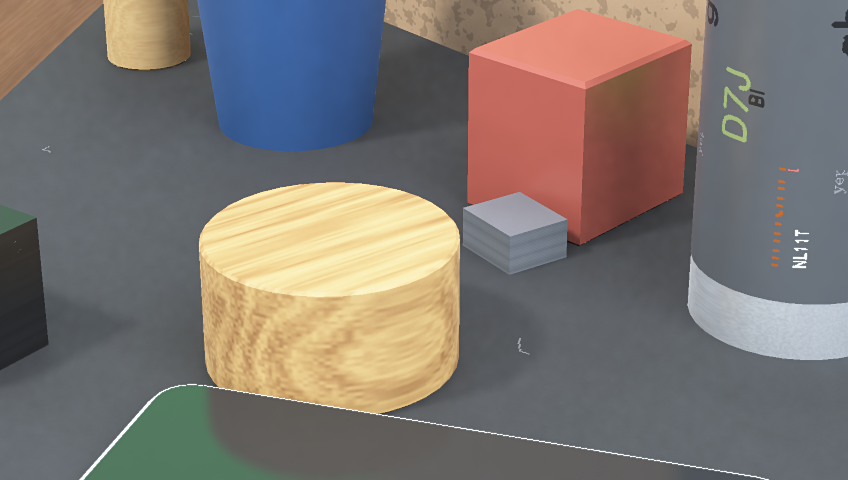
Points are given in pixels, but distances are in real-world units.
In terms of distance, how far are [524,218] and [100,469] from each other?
0.151 metres

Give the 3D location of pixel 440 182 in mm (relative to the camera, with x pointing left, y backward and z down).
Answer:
(-5, -571, -17)

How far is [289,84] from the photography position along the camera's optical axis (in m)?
0.580

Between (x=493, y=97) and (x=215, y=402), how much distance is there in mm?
136

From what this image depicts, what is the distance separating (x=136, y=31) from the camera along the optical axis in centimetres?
64.5

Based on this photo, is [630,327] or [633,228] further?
[633,228]

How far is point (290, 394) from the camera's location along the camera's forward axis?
17.67 inches

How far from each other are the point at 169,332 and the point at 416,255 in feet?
0.241

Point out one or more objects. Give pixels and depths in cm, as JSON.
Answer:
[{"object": "block", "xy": [580, 119], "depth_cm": 51.6}]

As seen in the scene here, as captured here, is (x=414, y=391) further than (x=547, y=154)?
No

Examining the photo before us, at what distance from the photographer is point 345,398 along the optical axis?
17.65 inches

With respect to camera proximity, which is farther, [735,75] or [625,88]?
[625,88]

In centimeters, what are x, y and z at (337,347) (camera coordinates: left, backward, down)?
(1.9, -44.2, 2.4)

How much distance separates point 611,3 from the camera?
0.605 metres

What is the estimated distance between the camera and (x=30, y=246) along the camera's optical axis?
47.0 centimetres

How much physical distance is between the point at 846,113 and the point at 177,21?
0.888 feet

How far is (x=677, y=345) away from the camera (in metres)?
0.483

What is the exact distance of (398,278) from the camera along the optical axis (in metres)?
0.443
